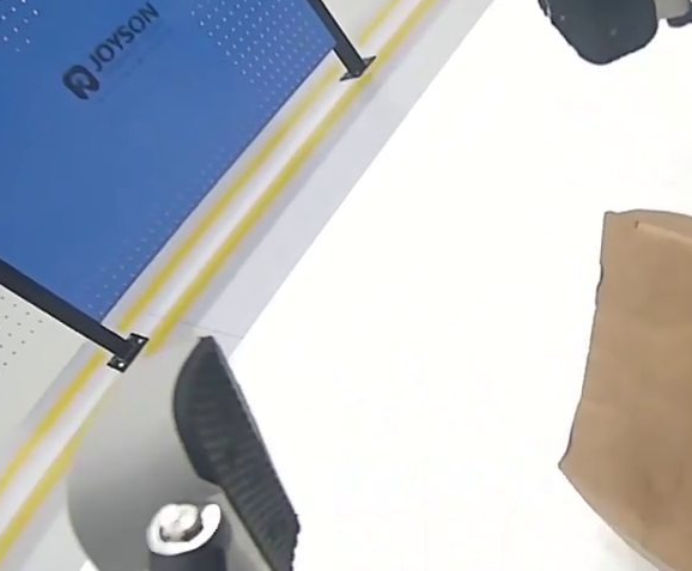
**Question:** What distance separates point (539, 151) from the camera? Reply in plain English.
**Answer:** Maybe 40.9 cm.

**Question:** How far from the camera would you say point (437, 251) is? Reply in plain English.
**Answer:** Somewhere near 40.9 cm.

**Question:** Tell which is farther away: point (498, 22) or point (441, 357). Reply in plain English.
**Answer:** That's point (498, 22).

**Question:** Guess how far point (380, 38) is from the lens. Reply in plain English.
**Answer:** Somewhere near 261.0 cm.

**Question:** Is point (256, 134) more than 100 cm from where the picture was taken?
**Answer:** yep

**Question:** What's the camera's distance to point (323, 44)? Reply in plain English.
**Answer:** Close to 248.4 cm.

